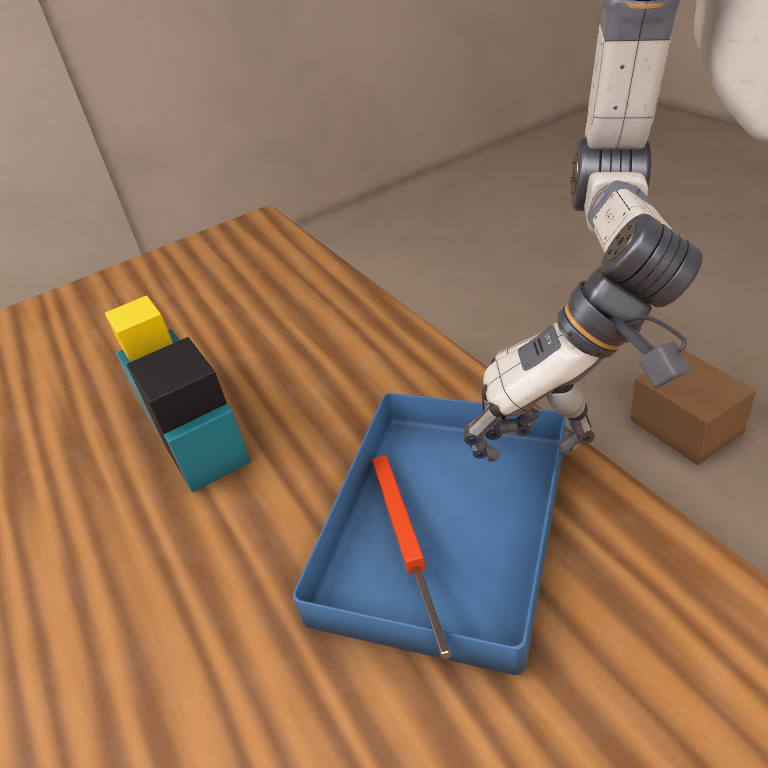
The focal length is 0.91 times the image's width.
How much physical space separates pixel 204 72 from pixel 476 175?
1265 millimetres

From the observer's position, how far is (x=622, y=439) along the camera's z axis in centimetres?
187.3

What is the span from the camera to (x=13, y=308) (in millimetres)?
1258

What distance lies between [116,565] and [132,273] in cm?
67.3

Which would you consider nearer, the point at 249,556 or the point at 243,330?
the point at 249,556

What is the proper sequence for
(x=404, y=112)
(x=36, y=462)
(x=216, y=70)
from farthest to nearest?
(x=404, y=112) > (x=216, y=70) > (x=36, y=462)

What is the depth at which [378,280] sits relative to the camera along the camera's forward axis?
2.64 m

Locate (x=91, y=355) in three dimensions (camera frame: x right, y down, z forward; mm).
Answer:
(-461, -45, 1112)

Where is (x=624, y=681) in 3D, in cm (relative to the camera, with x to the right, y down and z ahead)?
(21.0, 26.0, 61.5)

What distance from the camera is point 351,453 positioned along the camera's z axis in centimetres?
87.1

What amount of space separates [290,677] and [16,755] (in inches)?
9.98

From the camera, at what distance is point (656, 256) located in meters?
0.55

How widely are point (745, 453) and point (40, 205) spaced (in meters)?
2.36

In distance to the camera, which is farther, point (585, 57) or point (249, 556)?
point (585, 57)

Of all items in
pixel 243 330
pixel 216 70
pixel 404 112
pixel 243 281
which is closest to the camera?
pixel 243 330

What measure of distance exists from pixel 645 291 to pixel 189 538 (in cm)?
55.2

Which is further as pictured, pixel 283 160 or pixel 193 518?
pixel 283 160

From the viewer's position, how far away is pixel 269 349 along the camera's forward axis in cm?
106.0

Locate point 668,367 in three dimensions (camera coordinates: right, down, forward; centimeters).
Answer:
(20.4, -1.2, 50.6)

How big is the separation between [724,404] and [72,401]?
1.45 m

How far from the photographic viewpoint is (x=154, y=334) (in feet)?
3.03

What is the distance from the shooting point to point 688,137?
3.21 m

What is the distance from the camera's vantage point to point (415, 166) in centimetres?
325.7
